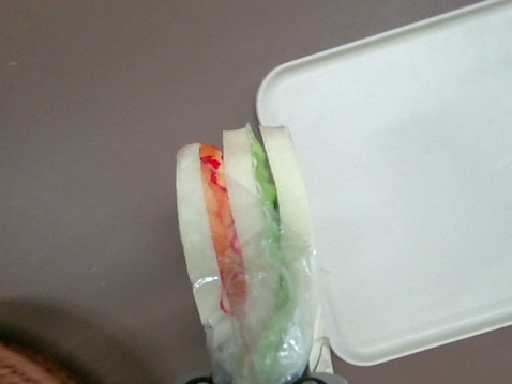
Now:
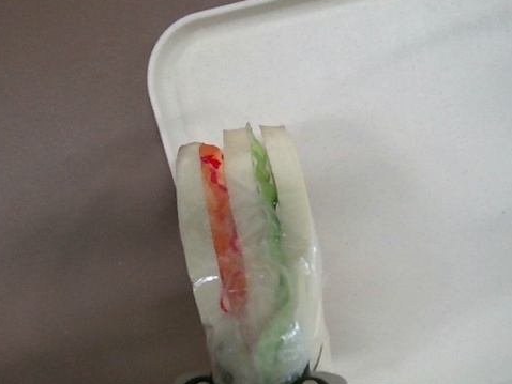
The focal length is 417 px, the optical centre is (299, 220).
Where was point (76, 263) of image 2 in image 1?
hidden
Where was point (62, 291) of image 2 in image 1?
hidden
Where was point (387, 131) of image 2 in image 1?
[409, 128]
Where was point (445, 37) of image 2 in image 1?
[441, 67]
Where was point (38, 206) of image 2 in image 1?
hidden
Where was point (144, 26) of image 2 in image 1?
[251, 72]
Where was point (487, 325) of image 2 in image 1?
[489, 257]
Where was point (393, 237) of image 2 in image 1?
[419, 199]
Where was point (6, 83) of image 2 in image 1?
[163, 114]
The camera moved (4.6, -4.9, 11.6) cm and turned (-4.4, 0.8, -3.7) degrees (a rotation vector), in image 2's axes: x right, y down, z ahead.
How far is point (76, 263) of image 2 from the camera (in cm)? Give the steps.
Same point in image 1: hidden, so can't triangulate
Depth ≈ 24.5 cm
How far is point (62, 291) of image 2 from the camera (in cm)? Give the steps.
Same point in image 1: hidden, so can't triangulate
Depth ≈ 24.9 cm
